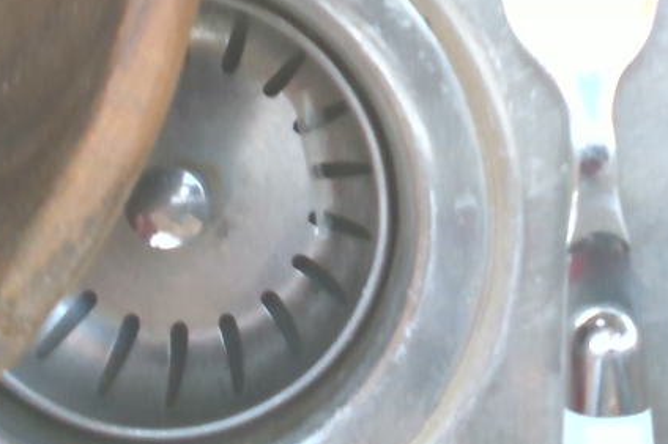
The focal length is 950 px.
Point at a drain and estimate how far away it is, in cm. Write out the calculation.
Pixel: (188, 337)
Edge pixels: (137, 437), (333, 63)
Apparent size = √((333 - 137)² + (437 - 63)²) = 422 px
True size ≈ 7.1 cm
Depth = focal length × true size / apparent size = 950 × 7.1 / 422 = 16.0 cm
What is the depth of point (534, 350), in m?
0.154
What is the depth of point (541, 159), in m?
0.150
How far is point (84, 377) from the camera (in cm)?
16.5
